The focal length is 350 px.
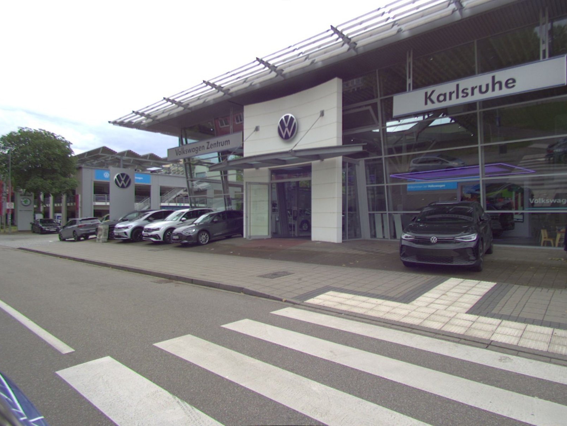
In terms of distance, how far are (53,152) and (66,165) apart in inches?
81.0

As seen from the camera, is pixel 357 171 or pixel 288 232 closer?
pixel 357 171

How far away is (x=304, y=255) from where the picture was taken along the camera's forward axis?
11764 millimetres

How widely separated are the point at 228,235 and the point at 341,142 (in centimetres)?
709

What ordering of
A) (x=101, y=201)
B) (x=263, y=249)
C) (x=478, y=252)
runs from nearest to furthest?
(x=478, y=252) → (x=263, y=249) → (x=101, y=201)

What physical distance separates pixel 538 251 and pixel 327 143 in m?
7.76

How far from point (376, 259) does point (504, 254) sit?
3.85 metres

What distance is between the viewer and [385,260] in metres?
10.4

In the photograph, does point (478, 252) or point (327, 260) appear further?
point (327, 260)

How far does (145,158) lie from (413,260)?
48790 millimetres

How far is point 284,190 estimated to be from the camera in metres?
18.3

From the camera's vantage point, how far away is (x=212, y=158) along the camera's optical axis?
23258 mm

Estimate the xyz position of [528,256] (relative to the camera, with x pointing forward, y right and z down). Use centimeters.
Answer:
(994, 696, 120)

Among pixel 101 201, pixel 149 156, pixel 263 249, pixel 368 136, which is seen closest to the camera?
pixel 263 249

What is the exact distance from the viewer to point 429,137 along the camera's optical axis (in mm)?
24051

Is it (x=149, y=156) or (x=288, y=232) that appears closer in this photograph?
(x=288, y=232)

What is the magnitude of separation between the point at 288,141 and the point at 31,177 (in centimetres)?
3341

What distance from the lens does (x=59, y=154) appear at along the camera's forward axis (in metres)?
37.7

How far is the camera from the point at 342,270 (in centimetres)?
927

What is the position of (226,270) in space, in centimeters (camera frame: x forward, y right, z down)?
(982, -158, 154)

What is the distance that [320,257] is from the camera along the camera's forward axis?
1129 cm

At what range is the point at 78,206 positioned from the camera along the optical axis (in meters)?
42.1

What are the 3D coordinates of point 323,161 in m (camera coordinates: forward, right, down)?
(13.74, 1.55, -1.96)
